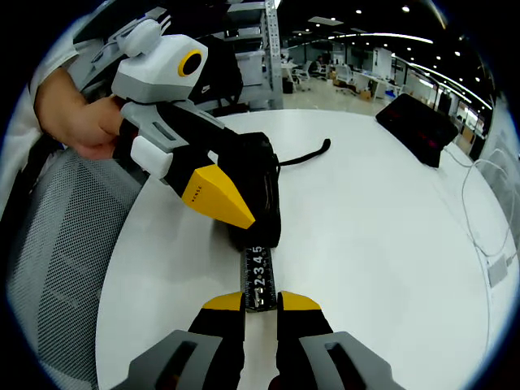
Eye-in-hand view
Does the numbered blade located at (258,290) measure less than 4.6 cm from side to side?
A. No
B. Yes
B
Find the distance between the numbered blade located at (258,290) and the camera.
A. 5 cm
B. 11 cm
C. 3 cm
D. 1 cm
B
